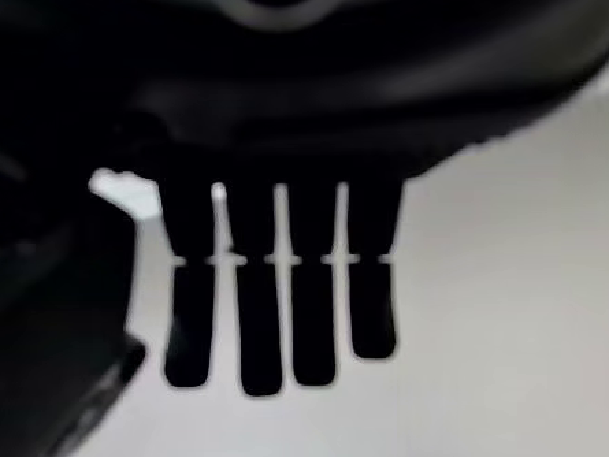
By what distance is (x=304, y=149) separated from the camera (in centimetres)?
7.1

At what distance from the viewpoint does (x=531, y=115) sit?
65mm

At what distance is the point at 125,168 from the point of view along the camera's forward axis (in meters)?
0.071

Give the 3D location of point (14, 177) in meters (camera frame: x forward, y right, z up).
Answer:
(0.047, -0.033, 0.006)

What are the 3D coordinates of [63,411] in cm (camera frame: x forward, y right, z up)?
(6.6, -4.1, -3.1)

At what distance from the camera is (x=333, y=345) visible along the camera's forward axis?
12.7 centimetres

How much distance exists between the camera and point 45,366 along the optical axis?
0.060 m

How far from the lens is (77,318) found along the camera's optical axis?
0.203ft

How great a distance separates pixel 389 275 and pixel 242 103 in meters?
0.075

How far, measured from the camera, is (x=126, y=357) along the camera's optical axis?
0.247 feet

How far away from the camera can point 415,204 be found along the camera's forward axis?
0.718 m

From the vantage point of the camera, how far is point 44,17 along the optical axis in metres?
0.048

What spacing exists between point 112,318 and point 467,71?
6.4 centimetres

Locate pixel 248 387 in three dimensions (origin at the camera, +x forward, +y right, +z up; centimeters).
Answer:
(12.8, -1.8, -5.2)

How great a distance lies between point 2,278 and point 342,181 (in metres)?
0.067

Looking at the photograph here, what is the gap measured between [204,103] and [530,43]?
0.041m
